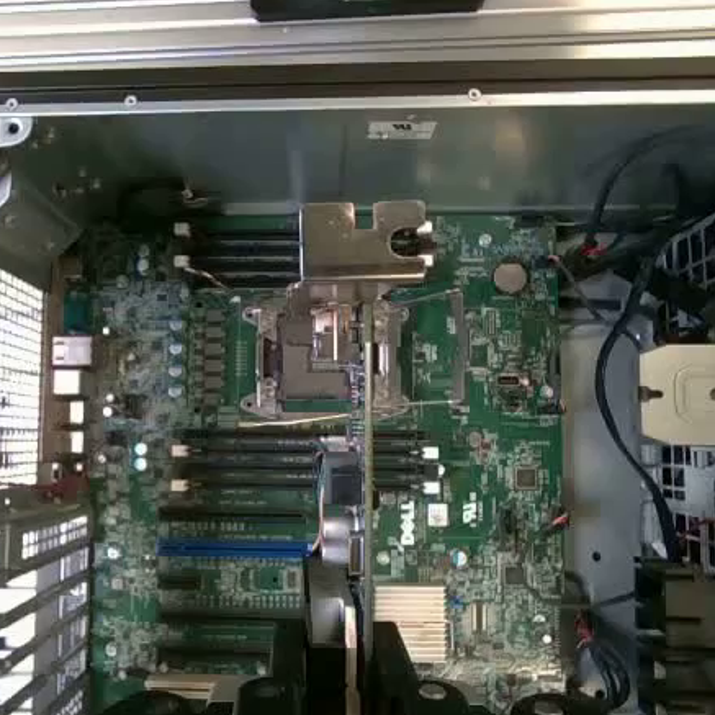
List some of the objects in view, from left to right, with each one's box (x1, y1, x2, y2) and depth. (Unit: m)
1. green computer motherboard: [70, 214, 564, 713]; 0.394 m
2. blue expansion slot: [157, 538, 311, 560]; 0.391 m
3. black cable: [584, 638, 632, 710]; 0.359 m
4. black cable: [594, 249, 681, 561]; 0.337 m

